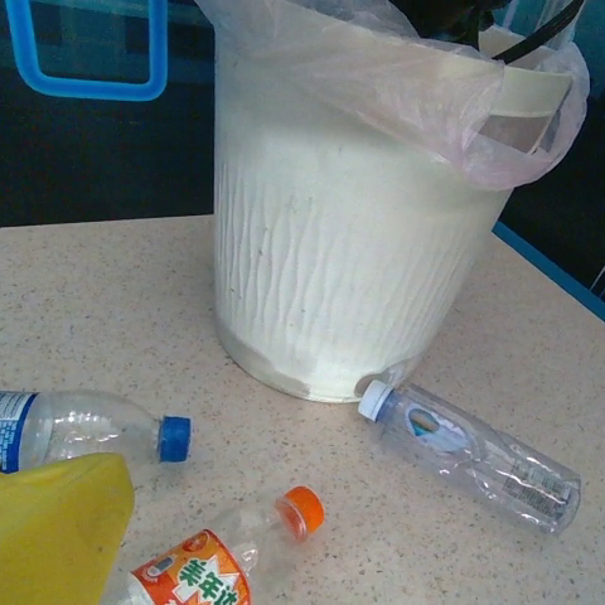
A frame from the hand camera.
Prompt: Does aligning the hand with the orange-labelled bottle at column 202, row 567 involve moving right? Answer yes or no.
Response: No.

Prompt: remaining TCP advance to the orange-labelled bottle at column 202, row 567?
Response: Approximately 9.4 centimetres.

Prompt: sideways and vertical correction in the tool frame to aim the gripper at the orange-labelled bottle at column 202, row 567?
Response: Left by 8.8 centimetres and down by 16.6 centimetres.

